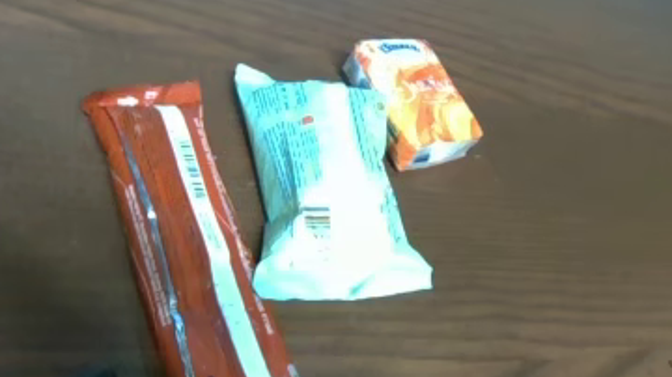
> Which is farther away in this picture, the spot at (x=60, y=230) or the spot at (x=538, y=114)?
[1] the spot at (x=538, y=114)
[2] the spot at (x=60, y=230)
1
> Which is farther away in this picture, the spot at (x=534, y=344) or the spot at (x=566, y=71)?
[1] the spot at (x=534, y=344)
[2] the spot at (x=566, y=71)
2
> Which is farther away in this picture, the spot at (x=594, y=55) or the spot at (x=75, y=101)?
[1] the spot at (x=75, y=101)
[2] the spot at (x=594, y=55)
2
> What depth does the camera see the spot at (x=307, y=71) at?
[1] 124.9 centimetres
[2] 34.8 centimetres
[3] 53.3 centimetres
[4] 81.6 centimetres
2
> Judging from the image, how far is the spot at (x=566, y=71) from the spot at (x=594, y=55)?
[1] 5.6 centimetres
[2] 11.6 centimetres
1
> Based on this photo, what's the distance between the spot at (x=534, y=344) and the spot at (x=60, y=230)?
[1] 10.3 centimetres
[2] 22.4 centimetres
[3] 4.8 centimetres
2
